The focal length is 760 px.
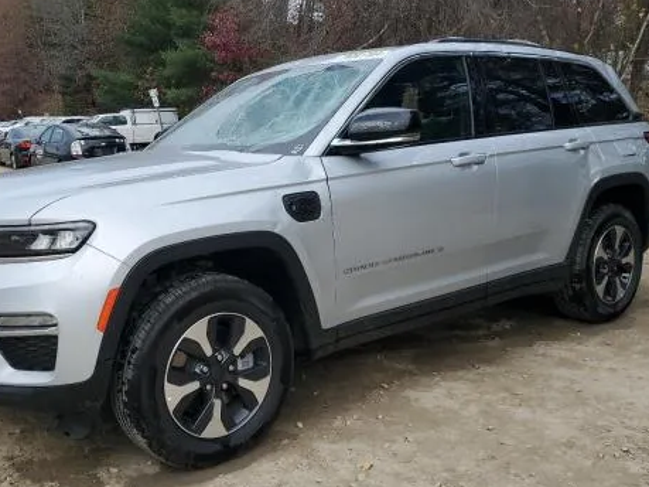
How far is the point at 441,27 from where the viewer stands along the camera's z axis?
14984 millimetres

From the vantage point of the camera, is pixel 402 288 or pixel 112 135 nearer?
pixel 402 288

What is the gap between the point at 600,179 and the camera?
16.2 ft

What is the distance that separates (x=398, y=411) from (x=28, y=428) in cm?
185

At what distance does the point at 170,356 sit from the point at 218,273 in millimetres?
421

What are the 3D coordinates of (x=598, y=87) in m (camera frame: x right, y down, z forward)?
(1.83, -1.04, 5.23)

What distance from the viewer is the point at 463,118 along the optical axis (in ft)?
13.9

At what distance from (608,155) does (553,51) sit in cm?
75

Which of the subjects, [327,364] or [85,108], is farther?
[85,108]

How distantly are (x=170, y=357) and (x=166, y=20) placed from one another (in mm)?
31549

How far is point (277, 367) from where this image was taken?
3.40 meters

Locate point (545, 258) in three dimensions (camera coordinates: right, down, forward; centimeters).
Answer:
(134, 9, 471)

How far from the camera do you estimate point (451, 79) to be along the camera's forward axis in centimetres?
425

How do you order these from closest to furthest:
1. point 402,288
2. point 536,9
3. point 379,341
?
point 402,288, point 379,341, point 536,9

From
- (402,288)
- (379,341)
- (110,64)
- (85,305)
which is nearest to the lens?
(85,305)

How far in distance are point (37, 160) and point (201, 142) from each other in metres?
16.1

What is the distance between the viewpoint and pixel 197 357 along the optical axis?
317 centimetres

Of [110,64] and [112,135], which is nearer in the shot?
[112,135]

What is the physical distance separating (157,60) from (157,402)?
3234 cm

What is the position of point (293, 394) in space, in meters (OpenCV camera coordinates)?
(-0.17, 0.81, 4.10)

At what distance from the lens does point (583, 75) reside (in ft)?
16.8

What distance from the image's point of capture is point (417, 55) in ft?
13.4

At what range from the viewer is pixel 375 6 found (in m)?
15.2
